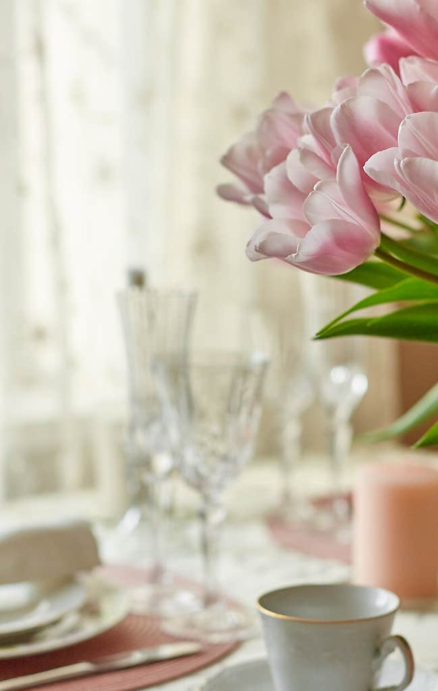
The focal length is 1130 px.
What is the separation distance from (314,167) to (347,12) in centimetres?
207

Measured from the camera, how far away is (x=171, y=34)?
2158 mm

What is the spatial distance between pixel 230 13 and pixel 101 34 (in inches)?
12.8

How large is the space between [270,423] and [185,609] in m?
1.34

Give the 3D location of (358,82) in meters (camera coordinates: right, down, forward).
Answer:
(0.07, -0.14, 0.58)

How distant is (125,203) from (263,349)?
2.52 ft

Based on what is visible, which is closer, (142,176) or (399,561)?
(399,561)

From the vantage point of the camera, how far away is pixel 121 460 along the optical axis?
1.45 meters

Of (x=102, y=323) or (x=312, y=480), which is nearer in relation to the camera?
(x=312, y=480)

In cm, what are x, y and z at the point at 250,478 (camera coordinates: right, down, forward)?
(5, 21, 175)

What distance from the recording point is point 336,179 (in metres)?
0.58

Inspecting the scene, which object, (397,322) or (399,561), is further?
(399,561)

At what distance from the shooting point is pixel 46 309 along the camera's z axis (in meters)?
2.06

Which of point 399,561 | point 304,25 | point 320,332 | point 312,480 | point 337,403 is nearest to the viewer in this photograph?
point 320,332

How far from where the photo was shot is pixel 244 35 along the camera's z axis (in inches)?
91.0

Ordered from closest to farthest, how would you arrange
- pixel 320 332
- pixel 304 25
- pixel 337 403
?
pixel 320 332 → pixel 337 403 → pixel 304 25

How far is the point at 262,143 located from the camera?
26.9 inches

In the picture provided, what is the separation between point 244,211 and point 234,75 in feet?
0.91

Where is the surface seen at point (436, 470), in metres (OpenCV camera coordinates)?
(0.21, 0.12, 1.07)

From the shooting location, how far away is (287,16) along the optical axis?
8.05 ft

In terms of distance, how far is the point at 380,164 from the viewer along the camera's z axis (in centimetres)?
55

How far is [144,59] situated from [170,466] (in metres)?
1.15

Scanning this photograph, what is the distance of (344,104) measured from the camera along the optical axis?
566 mm
